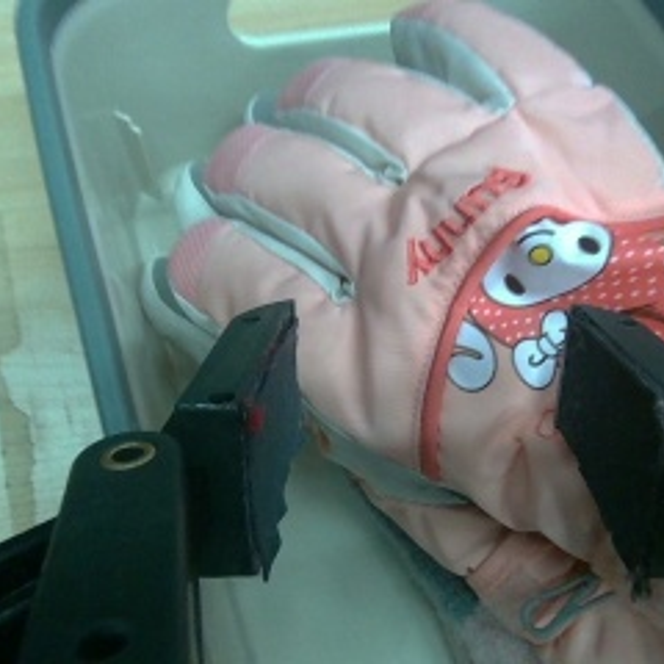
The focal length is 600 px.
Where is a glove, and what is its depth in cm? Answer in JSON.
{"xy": [444, 200], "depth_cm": 10.0}
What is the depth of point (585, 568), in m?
0.105
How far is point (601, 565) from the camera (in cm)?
9.8
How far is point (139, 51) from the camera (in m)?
0.174
